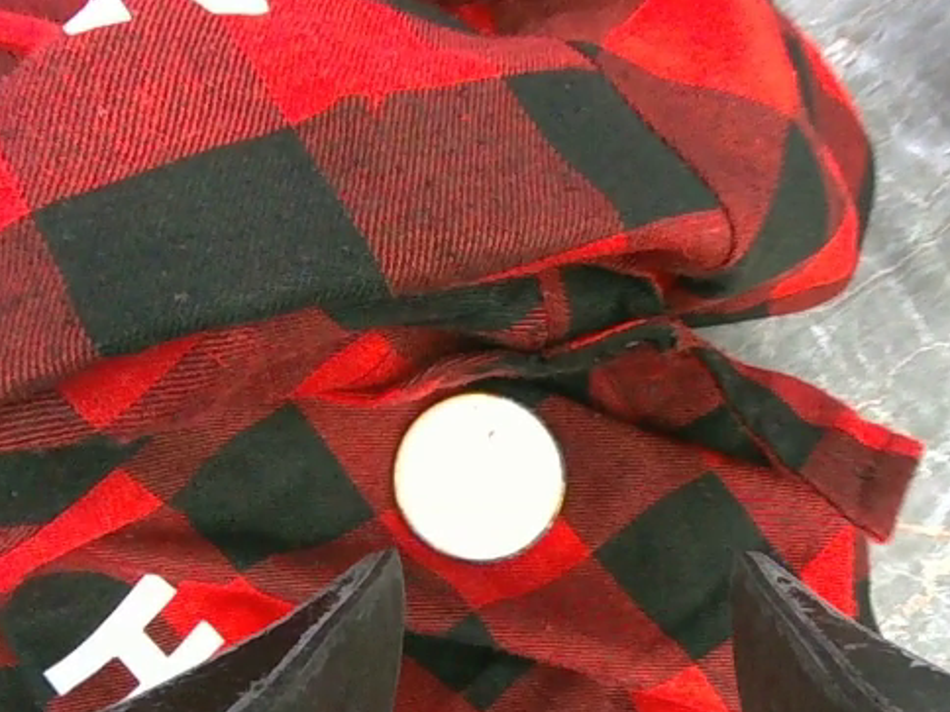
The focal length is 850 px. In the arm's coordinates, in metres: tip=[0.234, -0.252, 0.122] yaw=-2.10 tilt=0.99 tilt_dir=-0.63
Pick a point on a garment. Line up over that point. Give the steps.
Garment: at (140, 250)
Where the gripper would land: (531, 570)
Gap right in the picture ~ -0.063 m
Gap up in the picture ~ 0.047 m
Picture right, in the arm's axes = (cos(yaw), sin(yaw)) = (cos(-2.10), sin(-2.10)) = (-0.505, -0.863)
Picture up, in the arm's axes = (-sin(yaw), cos(yaw)) = (0.863, -0.505)
Move = gap right * picture right + gap up * picture up = -0.063 * (-0.505, -0.863) + 0.047 * (0.863, -0.505) = (0.072, 0.031) m
Target = tip + move = (0.234, -0.252) + (0.072, 0.031) = (0.306, -0.221) m
Distance to move = sqrt(0.072**2 + 0.031**2) = 0.078 m
Already lined up (within 0.02 m)? 0.078 >= 0.02, so no
